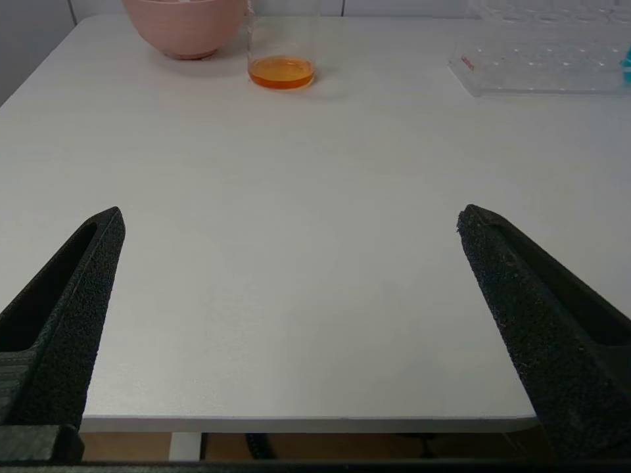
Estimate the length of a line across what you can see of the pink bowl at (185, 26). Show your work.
Physical size ≈ 11.7 cm
Edge pixels: (136, 29), (239, 29)
Size in pixels = 239 - 136 = 103 px
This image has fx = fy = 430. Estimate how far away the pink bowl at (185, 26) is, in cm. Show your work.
Depth = focal length * physical size / size in pixels = 430 * 11.7 / 103 = 48.8 cm
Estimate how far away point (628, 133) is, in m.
0.39
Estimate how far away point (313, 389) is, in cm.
21.9
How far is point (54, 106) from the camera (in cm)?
42.9
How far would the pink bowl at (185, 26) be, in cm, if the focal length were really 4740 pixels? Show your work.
Depth = focal length * physical size / size in pixels = 4740 * 11.7 / 103 = 538.4 cm
